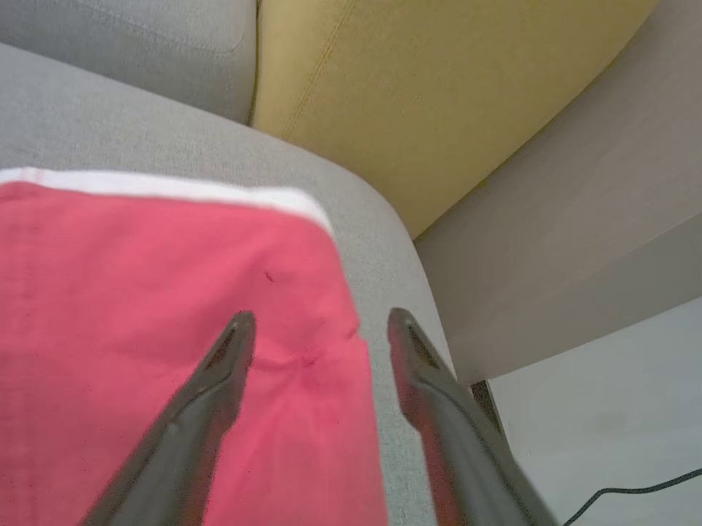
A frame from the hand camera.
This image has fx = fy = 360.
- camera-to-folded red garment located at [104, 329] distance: 16.0 centimeters.
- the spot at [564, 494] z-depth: 59.7 centimeters.
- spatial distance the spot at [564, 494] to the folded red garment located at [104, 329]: 74.0 centimeters.
